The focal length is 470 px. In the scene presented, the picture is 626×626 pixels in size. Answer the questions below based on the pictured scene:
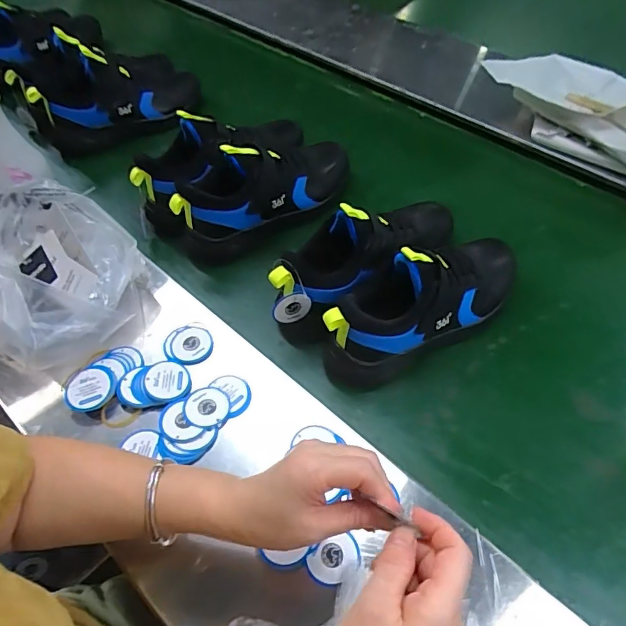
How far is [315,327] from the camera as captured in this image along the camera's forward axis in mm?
570

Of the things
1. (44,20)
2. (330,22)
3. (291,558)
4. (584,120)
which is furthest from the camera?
(330,22)

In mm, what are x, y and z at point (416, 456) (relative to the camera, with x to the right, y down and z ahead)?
(109, 152, 499)

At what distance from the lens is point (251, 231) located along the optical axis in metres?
0.65

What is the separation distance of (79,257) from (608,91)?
0.81 metres

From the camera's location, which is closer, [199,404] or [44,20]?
[199,404]

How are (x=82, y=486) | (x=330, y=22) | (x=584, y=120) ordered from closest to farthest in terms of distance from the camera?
(x=82, y=486)
(x=584, y=120)
(x=330, y=22)

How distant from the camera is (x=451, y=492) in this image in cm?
47.1

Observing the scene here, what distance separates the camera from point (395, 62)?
0.91m

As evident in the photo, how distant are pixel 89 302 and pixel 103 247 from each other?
7.6cm

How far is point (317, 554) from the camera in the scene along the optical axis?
0.42m

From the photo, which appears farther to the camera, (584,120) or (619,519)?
(584,120)

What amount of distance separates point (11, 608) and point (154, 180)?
493mm

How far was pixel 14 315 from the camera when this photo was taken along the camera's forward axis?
1.608 feet

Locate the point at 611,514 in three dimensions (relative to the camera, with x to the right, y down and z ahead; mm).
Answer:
(290, 197, 460)

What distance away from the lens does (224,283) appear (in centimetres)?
65.8

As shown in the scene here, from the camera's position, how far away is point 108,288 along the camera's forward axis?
20.74 inches

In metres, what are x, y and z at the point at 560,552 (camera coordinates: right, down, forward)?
(0.231, 0.224, 0.442)

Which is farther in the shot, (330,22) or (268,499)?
(330,22)

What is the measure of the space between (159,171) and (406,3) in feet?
7.11

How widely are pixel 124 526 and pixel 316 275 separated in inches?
12.29

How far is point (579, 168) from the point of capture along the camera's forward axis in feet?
2.44

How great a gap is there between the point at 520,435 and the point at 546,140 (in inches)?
18.93
